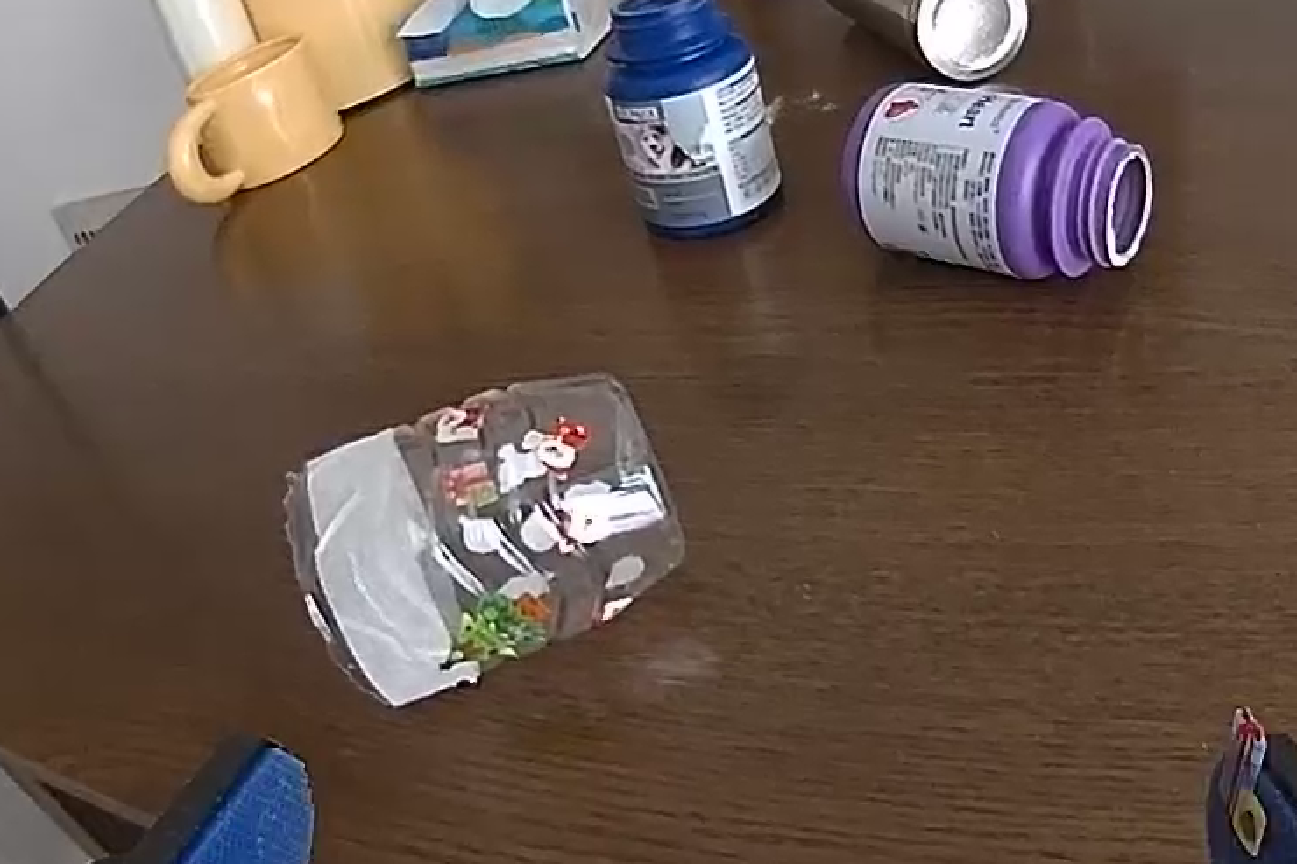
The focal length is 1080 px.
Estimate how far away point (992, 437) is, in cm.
31.7
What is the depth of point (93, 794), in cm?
27.6
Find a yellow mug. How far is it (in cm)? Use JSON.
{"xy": [255, 116], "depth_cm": 61.9}
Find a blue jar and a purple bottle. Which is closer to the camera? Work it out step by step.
Blue jar: at (684, 92), depth ≈ 40.5 cm
Purple bottle: at (985, 179), depth ≈ 33.9 cm
Depths: 33.9 < 40.5
Closer to the camera: purple bottle
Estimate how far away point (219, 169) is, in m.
0.631
